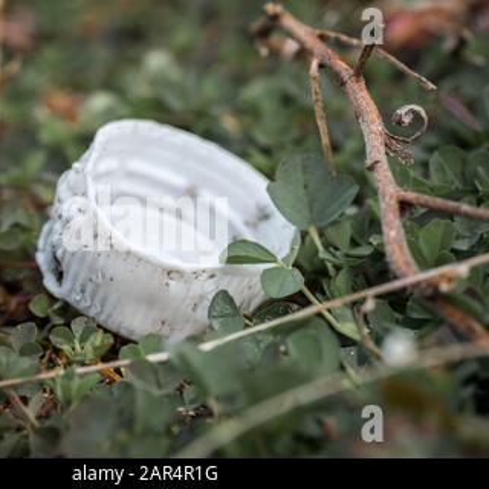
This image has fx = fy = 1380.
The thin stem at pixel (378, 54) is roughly 0.1 centimetres across.
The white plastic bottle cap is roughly 3.0 centimetres across.
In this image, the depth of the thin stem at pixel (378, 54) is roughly 18.4 centimetres.
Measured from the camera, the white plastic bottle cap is 17.6 centimetres away.
